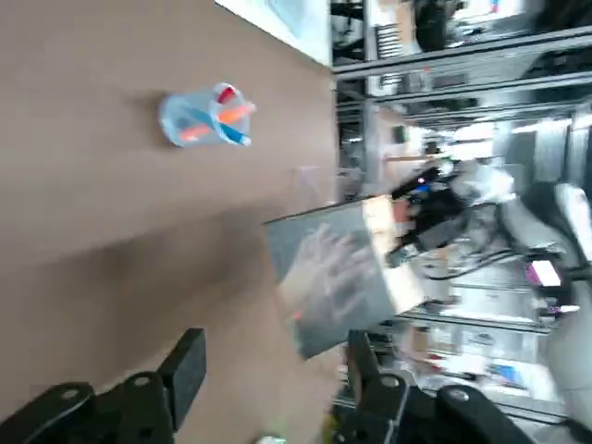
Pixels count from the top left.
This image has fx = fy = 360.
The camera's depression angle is 25°.
